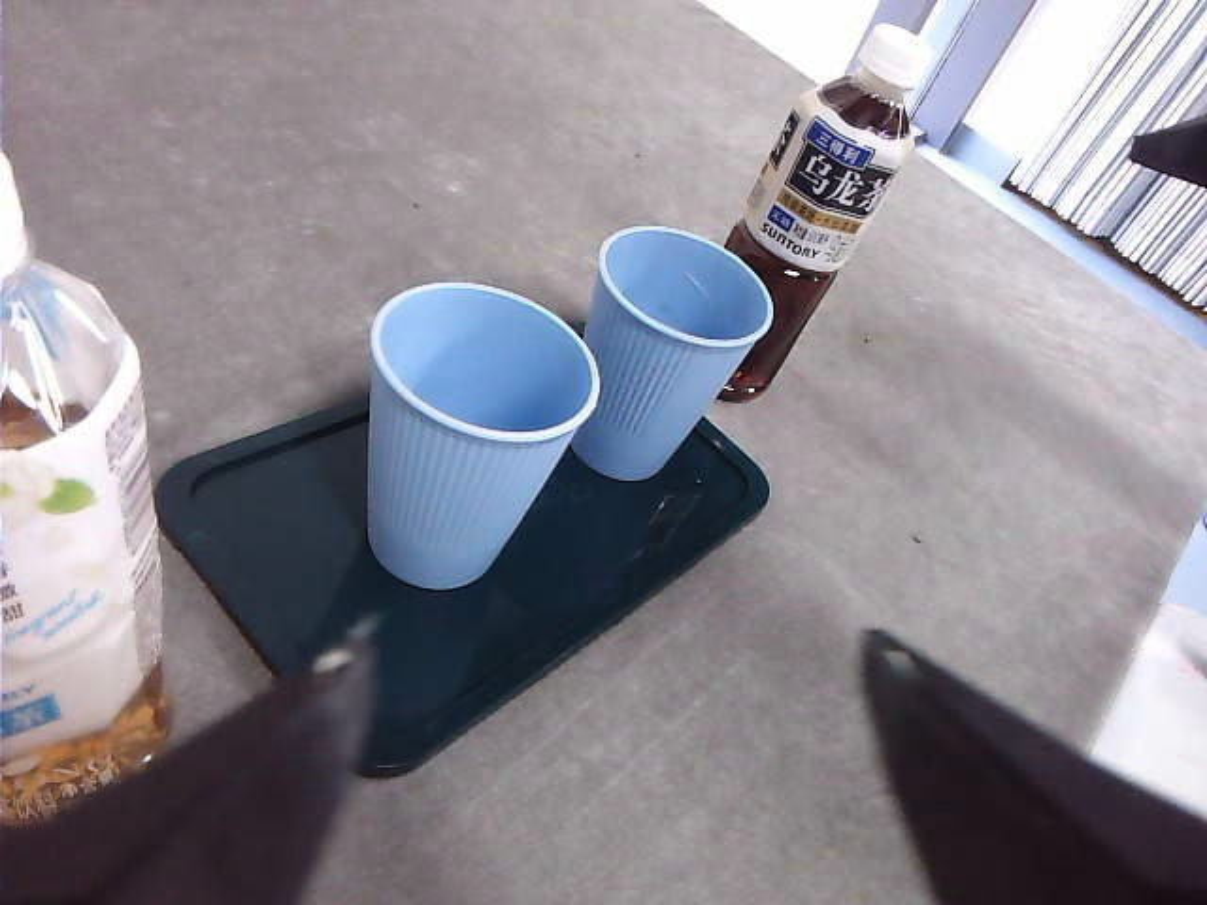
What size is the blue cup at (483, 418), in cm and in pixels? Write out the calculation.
True size ≈ 12.1 cm
Edges: (481, 574), (485, 288)
Size in the image = √((485 − 481)² + (574 − 288)²) = 286 px
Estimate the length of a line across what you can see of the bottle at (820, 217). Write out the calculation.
True size ≈ 6.0 cm
Edges: (757, 182), (857, 238)
Size in the image = √((857 − 757)² + (238 − 182)²) = 115 px
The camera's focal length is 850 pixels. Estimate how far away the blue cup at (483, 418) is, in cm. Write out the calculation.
Depth = focal length × true size / size in the image = 850 × 12.1 / 286 = 36.0 cm
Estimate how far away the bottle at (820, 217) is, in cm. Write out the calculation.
Depth = focal length × true size / size in the image = 850 × 6.0 / 115 = 44.3 cm
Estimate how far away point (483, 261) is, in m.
0.55
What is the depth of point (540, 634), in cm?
37.4
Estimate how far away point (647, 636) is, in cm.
39.3
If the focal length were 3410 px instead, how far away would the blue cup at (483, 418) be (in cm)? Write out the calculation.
Depth = focal length × true size / size in the image = 3410 × 12.1 / 286 = 144.3 cm
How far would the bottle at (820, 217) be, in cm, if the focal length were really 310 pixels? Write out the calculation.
Depth = focal length × true size / size in the image = 310 × 6.0 / 115 = 16.2 cm
